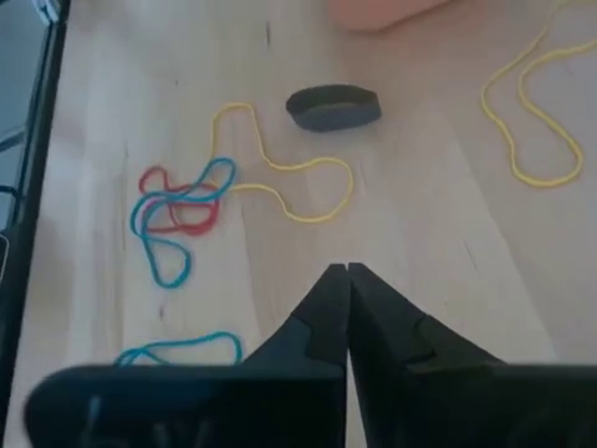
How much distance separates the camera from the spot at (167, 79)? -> 354 millimetres
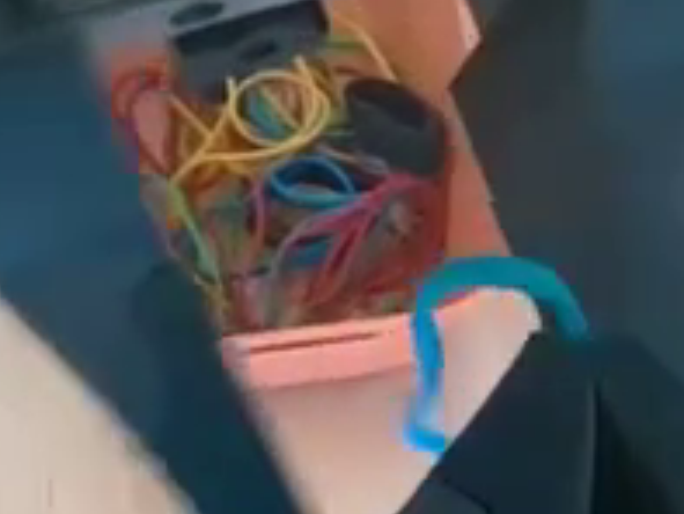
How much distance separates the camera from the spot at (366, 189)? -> 420 millimetres
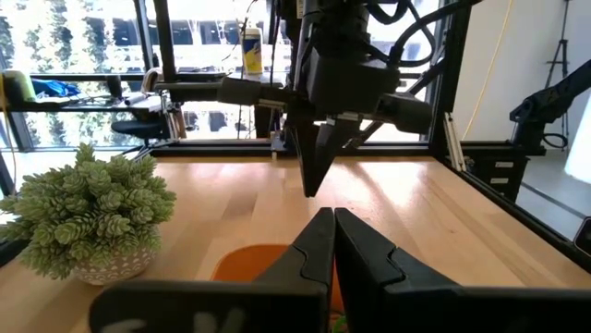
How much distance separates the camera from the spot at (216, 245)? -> 405 millimetres
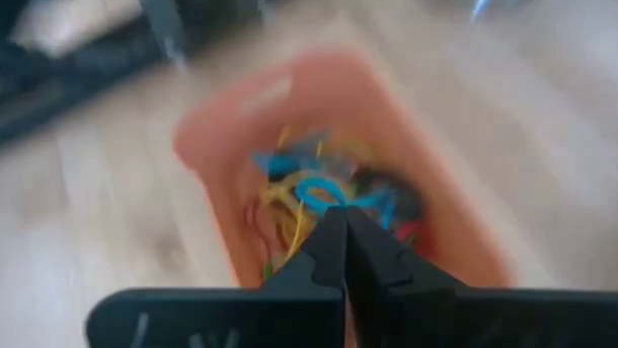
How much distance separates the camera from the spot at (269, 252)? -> 255 millimetres
